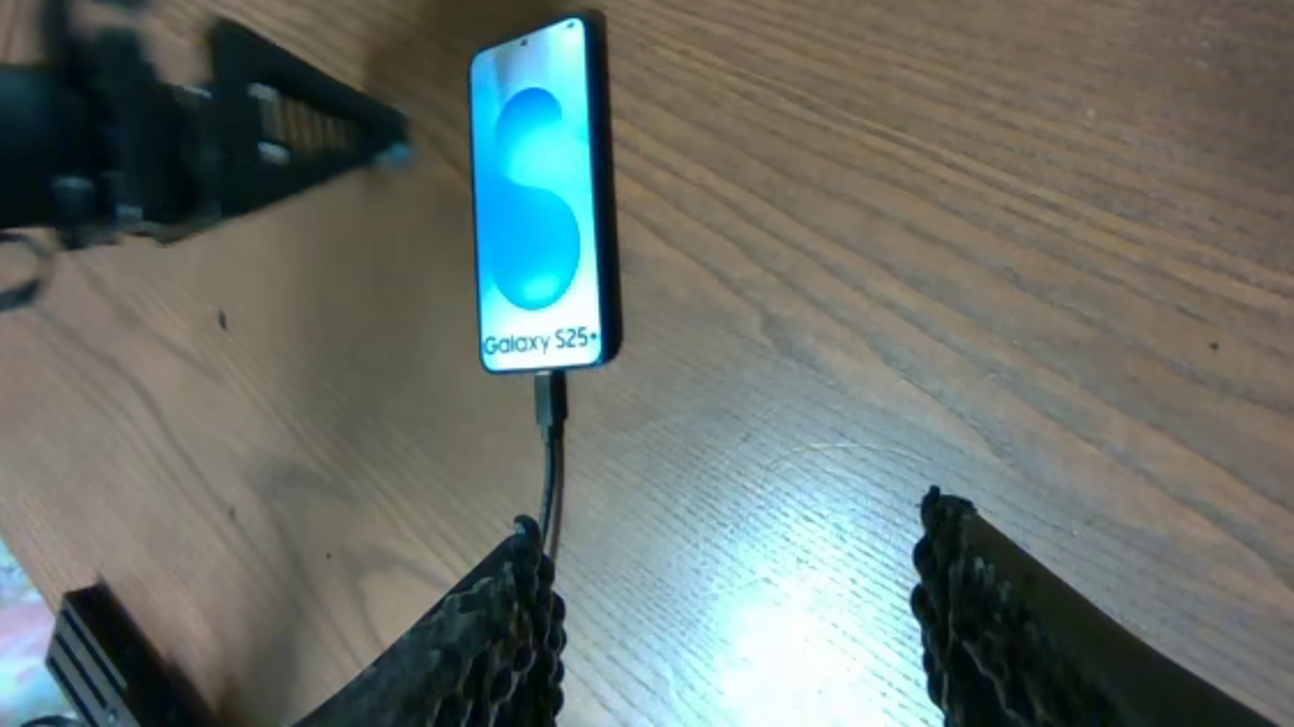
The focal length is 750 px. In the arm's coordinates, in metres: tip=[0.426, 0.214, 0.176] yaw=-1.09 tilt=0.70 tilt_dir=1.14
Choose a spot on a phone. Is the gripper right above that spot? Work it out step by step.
Phone: at (537, 79)
Going straight down, the gripper lands at: (957, 463)
Error right in the picture ≈ -0.177 m
Error up in the picture ≈ 0.165 m
Picture right, in the arm's axes = (cos(yaw), sin(yaw)) = (cos(-1.09), sin(-1.09)) = (0.462, -0.887)
Picture up, in the arm's axes = (-sin(yaw), cos(yaw)) = (0.887, 0.462)
Move = error right · picture right + error up · picture up = -0.177 · (0.462, -0.887) + 0.165 · (0.887, 0.462) = (0.065, 0.233) m
Goal = tip + move = (0.426, 0.214) + (0.065, 0.233) = (0.491, 0.447) m
Distance to move = √(0.065² + 0.233²) = 0.242 m
Lined up (within 0.02 m)? 0.242 ≥ 0.02, so no
